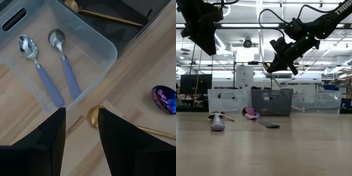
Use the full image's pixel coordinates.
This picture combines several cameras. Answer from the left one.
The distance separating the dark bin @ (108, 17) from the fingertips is 28.8 cm.
